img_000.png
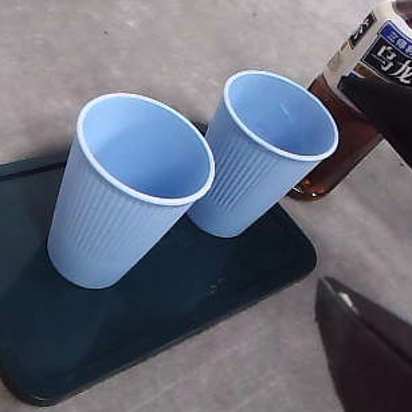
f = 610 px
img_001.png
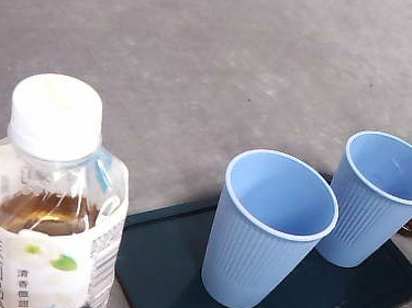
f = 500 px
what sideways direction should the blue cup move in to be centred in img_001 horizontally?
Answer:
left
